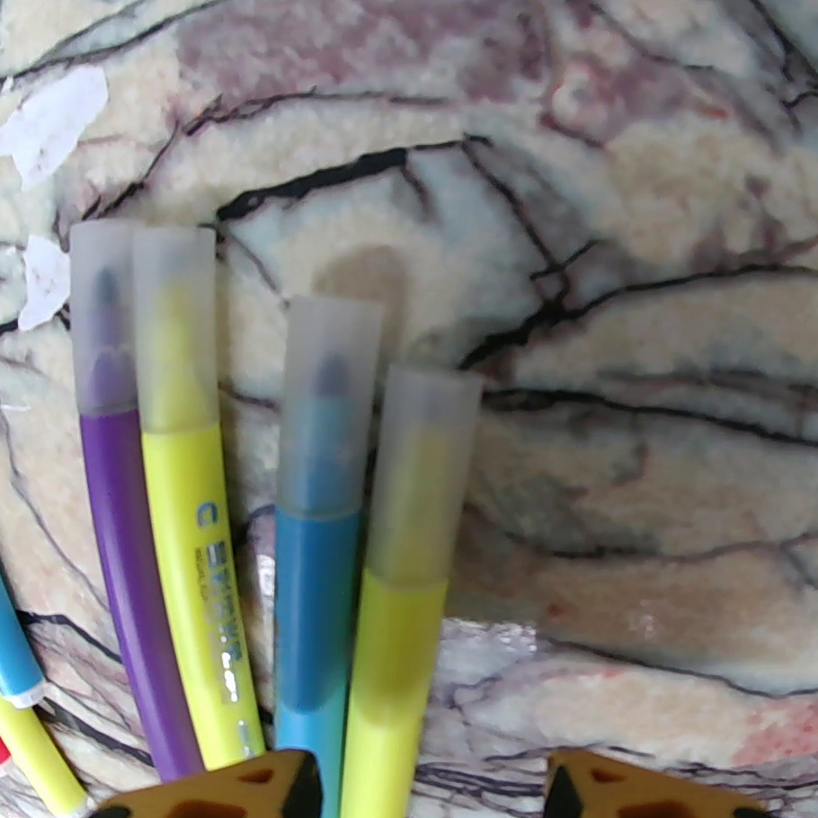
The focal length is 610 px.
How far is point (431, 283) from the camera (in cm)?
10.0
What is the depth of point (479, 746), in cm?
12.1
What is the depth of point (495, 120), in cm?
9.2
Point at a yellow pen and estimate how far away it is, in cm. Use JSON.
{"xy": [174, 269], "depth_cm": 9.2}
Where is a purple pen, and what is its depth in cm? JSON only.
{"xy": [99, 249], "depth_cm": 9.4}
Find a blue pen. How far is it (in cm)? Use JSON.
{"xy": [334, 335], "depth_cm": 9.7}
